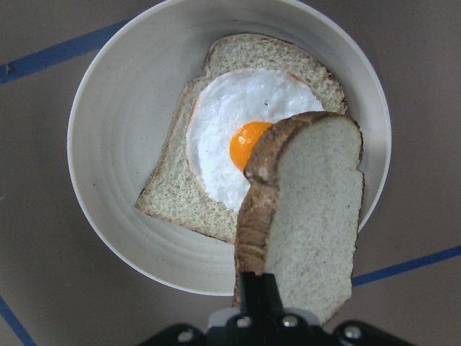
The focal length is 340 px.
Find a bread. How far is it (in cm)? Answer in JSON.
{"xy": [298, 221], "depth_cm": 16.0}
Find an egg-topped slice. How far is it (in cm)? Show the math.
Position in the image: (245, 100)
Opposite edges: (196, 178), (285, 73)
Span in pixels = sqrt((285 - 196)^2 + (178 - 73)^2) = 138 px
Actual span: about 8.3 cm
Distance = focal length * actual span / span in pixels = 340 * 8.3 / 138 = 20.4 cm
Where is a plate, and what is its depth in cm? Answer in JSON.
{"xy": [132, 86], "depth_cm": 20.0}
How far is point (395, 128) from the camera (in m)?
0.234
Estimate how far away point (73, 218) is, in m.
0.242
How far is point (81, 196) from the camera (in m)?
0.205
